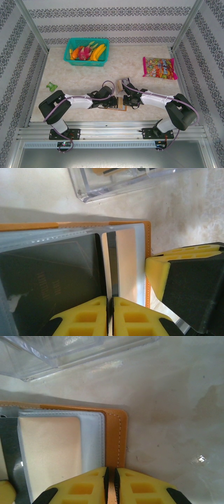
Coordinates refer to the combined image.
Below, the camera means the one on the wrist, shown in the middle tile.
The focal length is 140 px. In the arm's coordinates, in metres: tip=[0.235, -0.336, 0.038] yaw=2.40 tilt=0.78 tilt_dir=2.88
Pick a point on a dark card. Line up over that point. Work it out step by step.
Dark card: pixel (112, 259)
Spot straight below the gripper: (102, 298)
Offset right in the picture ≈ 0.007 m
Offset up in the picture ≈ 0.029 m
Picture right, in the arm's axes = (cos(yaw), sin(yaw)) = (cos(2.40), sin(2.40)) = (-0.737, 0.675)
Picture up, in the arm's axes = (-sin(yaw), cos(yaw)) = (-0.675, -0.737)
Move = offset right × picture right + offset up × picture up = 0.007 × (-0.737, 0.675) + 0.029 × (-0.675, -0.737) = (-0.025, -0.017) m
Goal = tip + move = (0.235, -0.336) + (-0.025, -0.017) = (0.210, -0.353) m
Length of the move = √((-0.025)² + (-0.017)²) = 0.030 m
Lined up to begin with (within 0.02 m)? 0.030 ≥ 0.02, so no
